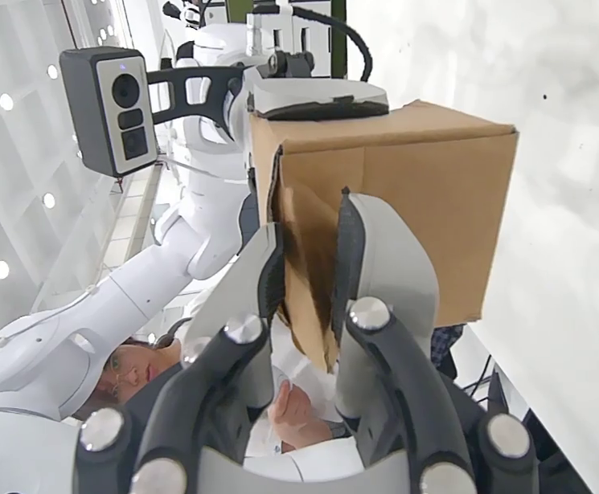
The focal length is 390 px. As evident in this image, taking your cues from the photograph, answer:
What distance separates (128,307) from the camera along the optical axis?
1.686 feet

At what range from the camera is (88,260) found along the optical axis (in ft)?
19.086

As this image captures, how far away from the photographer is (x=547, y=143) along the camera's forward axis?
243 millimetres

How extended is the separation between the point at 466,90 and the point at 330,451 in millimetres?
403

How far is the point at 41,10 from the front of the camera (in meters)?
5.402

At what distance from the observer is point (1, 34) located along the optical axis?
4.664m

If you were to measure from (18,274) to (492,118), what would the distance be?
563.6 centimetres

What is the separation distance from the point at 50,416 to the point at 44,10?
7.234 m

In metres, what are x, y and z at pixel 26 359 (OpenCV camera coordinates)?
(-0.336, 0.139, 0.476)

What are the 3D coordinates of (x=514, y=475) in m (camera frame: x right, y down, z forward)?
(0.038, 0.041, 0.065)

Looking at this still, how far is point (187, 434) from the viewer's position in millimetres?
68

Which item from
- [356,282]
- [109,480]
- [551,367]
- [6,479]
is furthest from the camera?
[6,479]

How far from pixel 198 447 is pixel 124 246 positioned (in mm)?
6663

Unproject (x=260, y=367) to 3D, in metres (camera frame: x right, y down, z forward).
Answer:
(-0.009, 0.027, 0.088)

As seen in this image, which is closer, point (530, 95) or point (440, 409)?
point (440, 409)

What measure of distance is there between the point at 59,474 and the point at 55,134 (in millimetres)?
6543

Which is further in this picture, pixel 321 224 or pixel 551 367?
pixel 551 367

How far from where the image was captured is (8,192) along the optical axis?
15.272ft

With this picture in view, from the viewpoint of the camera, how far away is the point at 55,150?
5.577 m

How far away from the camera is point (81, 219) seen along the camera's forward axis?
5983mm

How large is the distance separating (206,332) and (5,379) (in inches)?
20.46

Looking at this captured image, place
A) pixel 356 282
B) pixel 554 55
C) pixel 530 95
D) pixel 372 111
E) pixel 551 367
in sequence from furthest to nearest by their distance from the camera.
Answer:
pixel 551 367 > pixel 530 95 > pixel 554 55 > pixel 372 111 > pixel 356 282

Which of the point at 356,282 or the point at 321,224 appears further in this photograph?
the point at 321,224
